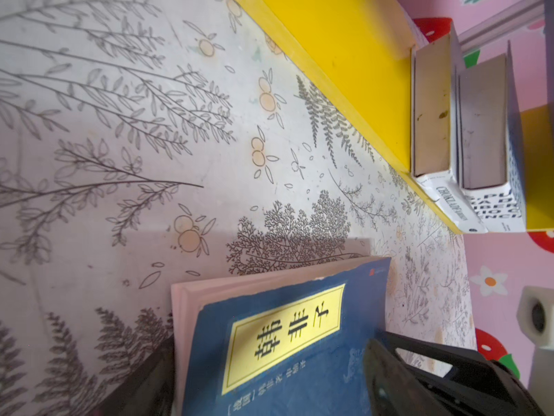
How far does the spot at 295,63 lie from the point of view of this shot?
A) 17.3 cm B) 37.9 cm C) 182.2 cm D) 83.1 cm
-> A
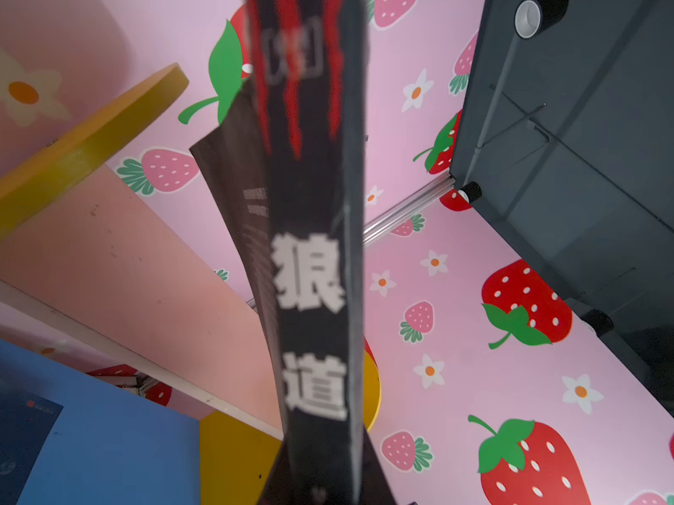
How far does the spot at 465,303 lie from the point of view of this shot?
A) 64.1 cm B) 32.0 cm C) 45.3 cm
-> A
